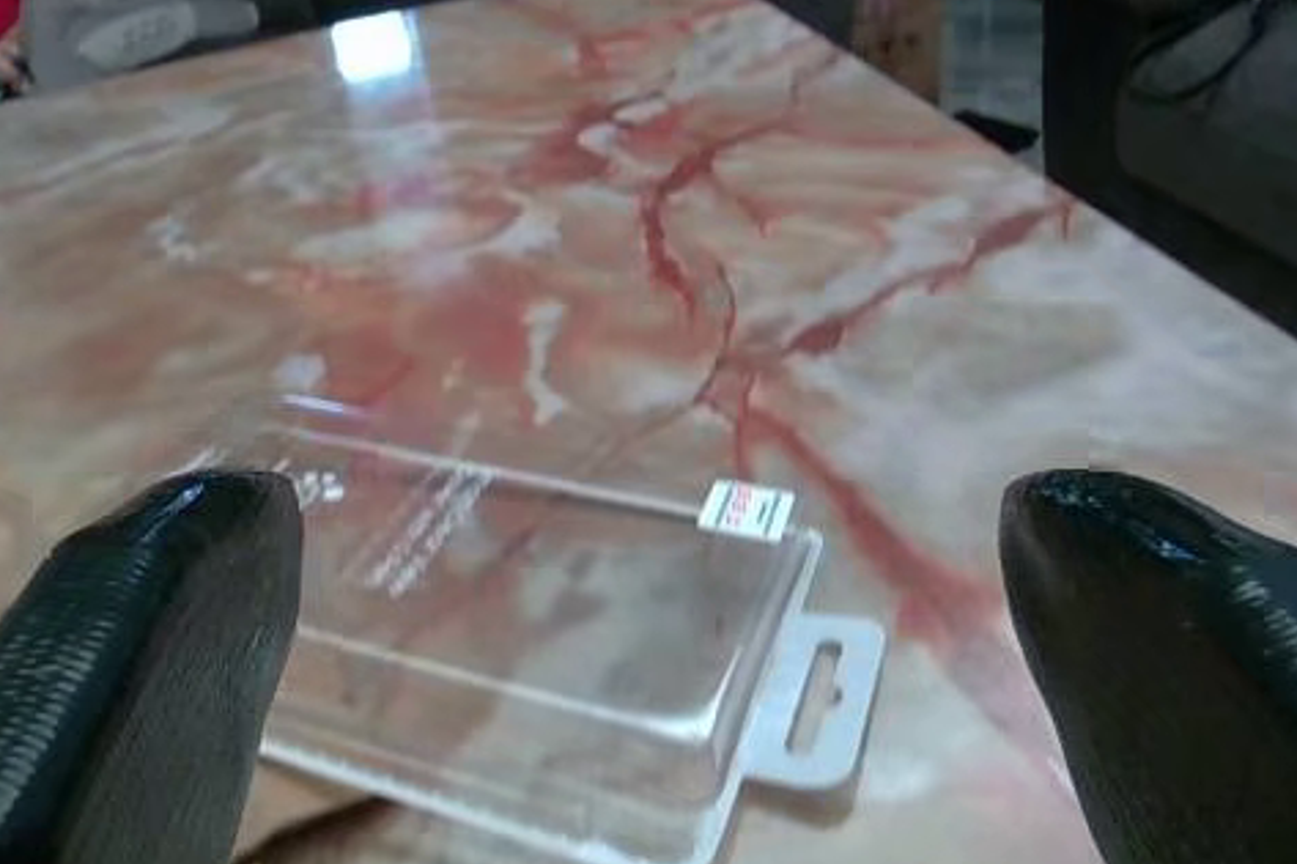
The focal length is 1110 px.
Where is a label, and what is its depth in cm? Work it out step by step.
Pixel: (755, 511)
Opposite edges: (706, 503), (787, 518)
Size in pixels = sqrt((787 - 706)**2 + (518 - 503)**2) = 82 px
Physical size ~ 2.1 cm
Distance from the camera = focal length * physical size / size in pixels = 1110 * 2.1 / 82 = 28.4 cm
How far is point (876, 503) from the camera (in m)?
0.279
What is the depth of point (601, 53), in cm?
62.3
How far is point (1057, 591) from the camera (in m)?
0.092
